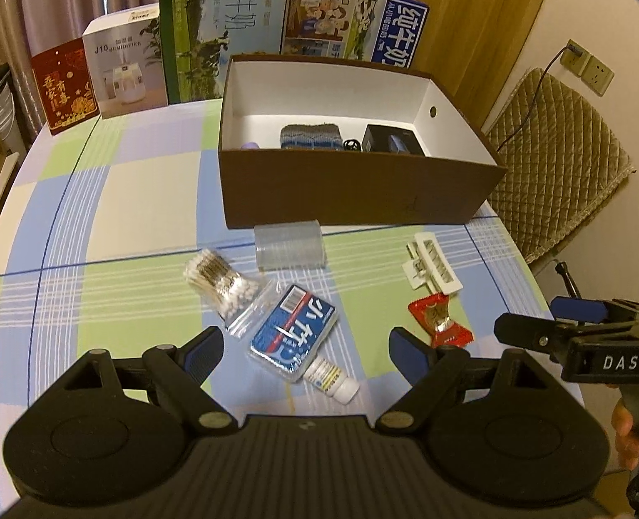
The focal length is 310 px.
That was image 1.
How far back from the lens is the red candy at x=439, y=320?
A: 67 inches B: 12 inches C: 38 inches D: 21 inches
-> B: 12 inches
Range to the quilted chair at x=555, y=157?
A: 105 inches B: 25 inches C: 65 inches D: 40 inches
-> B: 25 inches
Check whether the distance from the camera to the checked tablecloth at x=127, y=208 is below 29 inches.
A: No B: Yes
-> B: Yes
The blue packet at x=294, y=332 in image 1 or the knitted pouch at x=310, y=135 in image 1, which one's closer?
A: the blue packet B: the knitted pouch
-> A: the blue packet
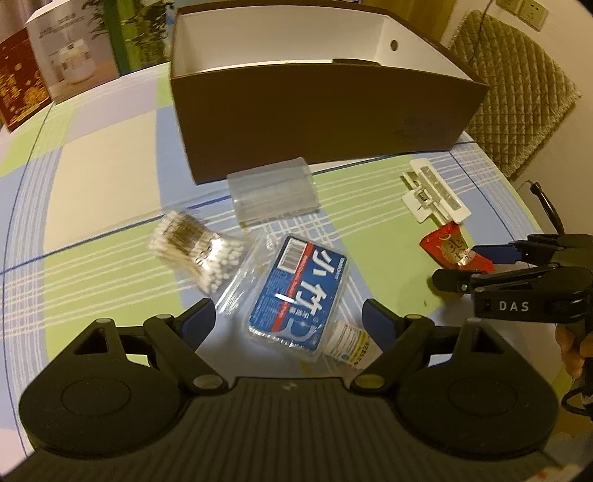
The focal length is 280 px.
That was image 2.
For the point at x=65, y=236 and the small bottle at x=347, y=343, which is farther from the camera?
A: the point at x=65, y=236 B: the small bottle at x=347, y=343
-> A: the point at x=65, y=236
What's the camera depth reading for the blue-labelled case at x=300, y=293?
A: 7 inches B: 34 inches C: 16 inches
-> A: 7 inches
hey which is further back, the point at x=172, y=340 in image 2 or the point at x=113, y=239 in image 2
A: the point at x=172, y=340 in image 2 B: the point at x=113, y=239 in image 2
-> B: the point at x=113, y=239 in image 2
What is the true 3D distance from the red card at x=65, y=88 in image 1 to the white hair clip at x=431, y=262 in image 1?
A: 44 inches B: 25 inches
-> B: 25 inches
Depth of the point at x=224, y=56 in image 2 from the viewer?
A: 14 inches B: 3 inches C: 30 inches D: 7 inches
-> A: 14 inches
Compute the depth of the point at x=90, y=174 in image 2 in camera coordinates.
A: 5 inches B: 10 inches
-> B: 10 inches
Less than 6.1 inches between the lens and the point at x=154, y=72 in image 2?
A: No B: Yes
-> A: No
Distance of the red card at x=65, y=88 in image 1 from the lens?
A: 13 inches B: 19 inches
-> A: 13 inches
